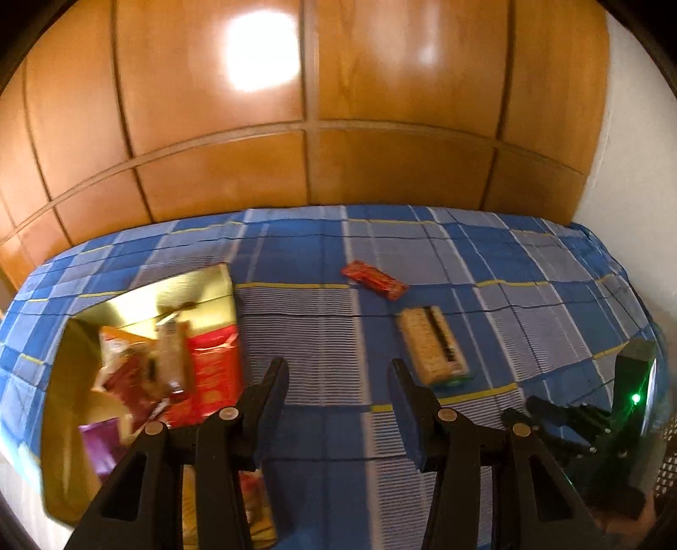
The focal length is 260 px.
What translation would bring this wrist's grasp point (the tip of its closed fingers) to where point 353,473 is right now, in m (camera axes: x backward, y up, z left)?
(-0.042, -0.108, -0.014)

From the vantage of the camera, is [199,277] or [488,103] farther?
[488,103]

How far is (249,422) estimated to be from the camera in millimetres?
70

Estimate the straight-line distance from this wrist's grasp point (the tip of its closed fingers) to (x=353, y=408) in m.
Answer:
0.108

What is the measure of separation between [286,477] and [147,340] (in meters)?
0.208

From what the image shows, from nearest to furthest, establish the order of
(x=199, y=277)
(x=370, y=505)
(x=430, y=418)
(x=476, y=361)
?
(x=430, y=418)
(x=370, y=505)
(x=476, y=361)
(x=199, y=277)

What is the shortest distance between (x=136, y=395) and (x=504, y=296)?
1.470ft

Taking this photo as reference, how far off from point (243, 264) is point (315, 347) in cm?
17.1

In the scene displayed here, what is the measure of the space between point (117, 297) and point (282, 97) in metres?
0.400

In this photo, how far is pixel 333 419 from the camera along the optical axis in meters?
0.208

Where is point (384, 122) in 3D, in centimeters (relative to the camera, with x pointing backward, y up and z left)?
(-38.9, 31.1, -8.7)

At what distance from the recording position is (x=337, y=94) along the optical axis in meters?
0.348

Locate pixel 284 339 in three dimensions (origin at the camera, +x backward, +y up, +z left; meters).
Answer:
(-0.266, -0.046, 0.054)

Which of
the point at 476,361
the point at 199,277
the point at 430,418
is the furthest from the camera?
the point at 199,277

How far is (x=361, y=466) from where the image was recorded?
177 millimetres

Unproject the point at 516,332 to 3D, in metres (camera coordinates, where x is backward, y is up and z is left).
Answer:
(-0.272, -0.048, -0.229)

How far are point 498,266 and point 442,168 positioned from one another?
0.771 feet

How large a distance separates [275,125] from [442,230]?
0.354 meters

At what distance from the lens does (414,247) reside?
38.6cm

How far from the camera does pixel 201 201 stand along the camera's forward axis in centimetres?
46.8

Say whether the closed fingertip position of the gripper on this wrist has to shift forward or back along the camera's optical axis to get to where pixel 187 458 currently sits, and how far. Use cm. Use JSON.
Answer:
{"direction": "back", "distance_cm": 7.2}

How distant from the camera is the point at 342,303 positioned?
0.995ft

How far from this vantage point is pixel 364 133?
0.405 metres

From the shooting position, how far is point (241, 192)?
468mm

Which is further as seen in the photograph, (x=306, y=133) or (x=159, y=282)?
(x=306, y=133)

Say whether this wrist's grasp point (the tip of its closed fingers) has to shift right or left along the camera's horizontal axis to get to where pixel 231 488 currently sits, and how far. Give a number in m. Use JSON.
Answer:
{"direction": "left", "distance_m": 0.024}
